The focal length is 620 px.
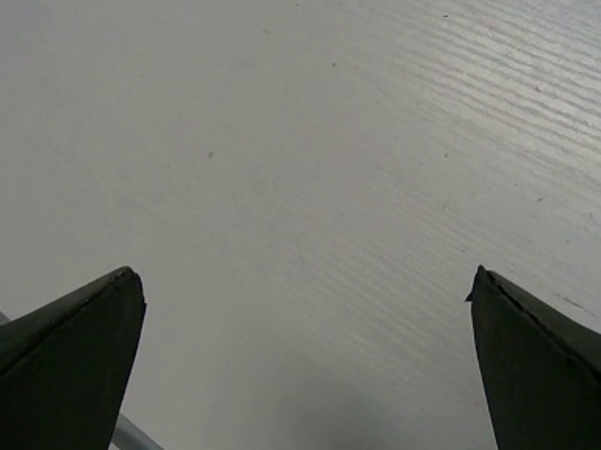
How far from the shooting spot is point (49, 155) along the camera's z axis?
1.086 feet

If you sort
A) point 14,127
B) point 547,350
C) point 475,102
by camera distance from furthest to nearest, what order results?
point 14,127 → point 475,102 → point 547,350

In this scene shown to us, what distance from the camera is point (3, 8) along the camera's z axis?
35.0 cm

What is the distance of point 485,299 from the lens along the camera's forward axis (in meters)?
0.136

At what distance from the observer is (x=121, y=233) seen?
309 mm

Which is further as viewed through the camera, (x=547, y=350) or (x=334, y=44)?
(x=334, y=44)

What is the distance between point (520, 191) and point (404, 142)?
51mm

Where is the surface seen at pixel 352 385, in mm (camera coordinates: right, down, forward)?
(22, 67, 258)

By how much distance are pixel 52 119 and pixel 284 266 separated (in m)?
0.157

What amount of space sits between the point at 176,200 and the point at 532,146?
164mm

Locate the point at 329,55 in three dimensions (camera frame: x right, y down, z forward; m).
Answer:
(0.013, -0.075, 0.269)

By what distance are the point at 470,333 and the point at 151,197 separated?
0.537 ft

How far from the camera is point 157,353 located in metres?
0.298

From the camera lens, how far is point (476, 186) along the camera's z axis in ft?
0.789

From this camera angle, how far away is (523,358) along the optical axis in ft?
0.358

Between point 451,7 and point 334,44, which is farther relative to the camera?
point 334,44

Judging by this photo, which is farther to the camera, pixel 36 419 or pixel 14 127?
pixel 14 127

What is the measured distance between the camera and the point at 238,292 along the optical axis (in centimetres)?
28.1

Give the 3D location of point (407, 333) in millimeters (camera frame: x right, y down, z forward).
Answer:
(44, 44, 249)

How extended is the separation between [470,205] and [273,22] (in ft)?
0.405

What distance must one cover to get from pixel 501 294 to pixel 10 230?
0.294 metres

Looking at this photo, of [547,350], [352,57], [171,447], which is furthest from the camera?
[171,447]

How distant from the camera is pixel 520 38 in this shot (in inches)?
9.30
